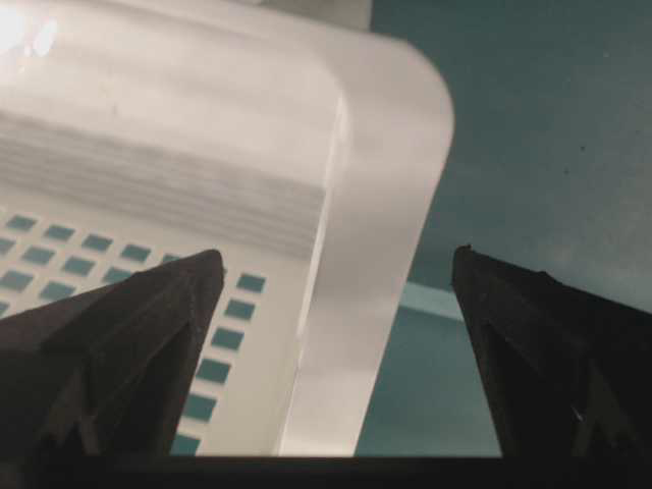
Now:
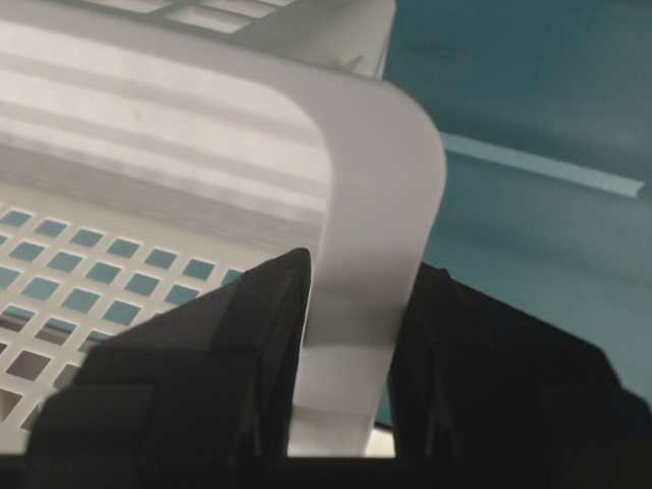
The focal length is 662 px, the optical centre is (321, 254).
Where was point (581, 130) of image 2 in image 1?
[607, 278]
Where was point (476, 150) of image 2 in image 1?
[427, 305]
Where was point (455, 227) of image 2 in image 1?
[397, 413]
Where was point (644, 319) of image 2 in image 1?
out of view
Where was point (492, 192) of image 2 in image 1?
[455, 364]
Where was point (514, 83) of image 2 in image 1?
[493, 203]
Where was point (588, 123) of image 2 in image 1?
[620, 267]
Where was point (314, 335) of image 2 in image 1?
moved
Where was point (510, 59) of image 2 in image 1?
[486, 164]
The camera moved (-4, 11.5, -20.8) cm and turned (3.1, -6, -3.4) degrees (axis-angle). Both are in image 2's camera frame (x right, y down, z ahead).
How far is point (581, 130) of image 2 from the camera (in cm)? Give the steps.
Same point in image 1: (607, 278)
Lens distortion: small
Without the rotation = (607, 278) rotated by (-3.1, 6, 3.4) degrees = (692, 336)
Parallax in y = 336 - 130 = 206 px
Pixels from centre = 336 - 254 = 82 px
Depth = (focal length * move down - pixels from centre * move ahead) / parallax = (662 * 11.5 - 82 * (-20.8)) / 206 = (7613 - (-1705.6)) / 206 = 9318.6 / 206 = 45.2 cm
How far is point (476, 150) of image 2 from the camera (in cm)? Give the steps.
Same point in image 1: (427, 305)
Lens distortion: small
Without the rotation = (427, 305) rotated by (-3.1, 6, 3.4) degrees = (496, 351)
Parallax in y = 351 - 150 = 201 px
Pixels from centre = 351 - 254 = 97 px
Depth = (focal length * move down - pixels from centre * move ahead) / parallax = (662 * 11.5 - 97 * (-20.8)) / 201 = (7613 - (-2017.6)) / 201 = 9630.6 / 201 = 47.9 cm
